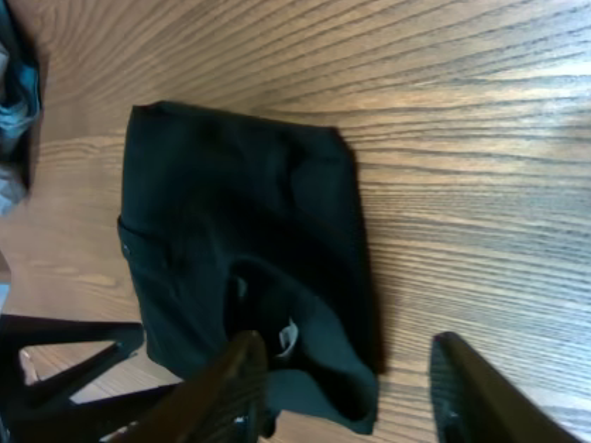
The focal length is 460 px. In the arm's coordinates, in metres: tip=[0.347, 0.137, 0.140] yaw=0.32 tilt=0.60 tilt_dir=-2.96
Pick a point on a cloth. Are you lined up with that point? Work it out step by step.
Cloth: at (241, 226)
Going straight down, the gripper lands at: (529, 173)
Gap right in the picture ≈ -0.153 m
Gap up in the picture ≈ -0.054 m
Picture right, in the arm's axes = (cos(yaw), sin(yaw)) = (cos(0.32), sin(0.32)) = (0.949, 0.315)
Picture up, in the arm's axes = (-sin(yaw), cos(yaw)) = (-0.315, 0.949)
Move = gap right × picture right + gap up × picture up = -0.153 × (0.949, 0.315) + (-0.054) × (-0.315, 0.949) = (-0.128, -0.099) m
New position = tip + move = (0.347, 0.137) + (-0.128, -0.099) = (0.219, 0.038) m
Distance to move = √((-0.128)² + (-0.099)²) = 0.162 m
Lined up (within 0.02 m)? 0.162 ≥ 0.02, so no
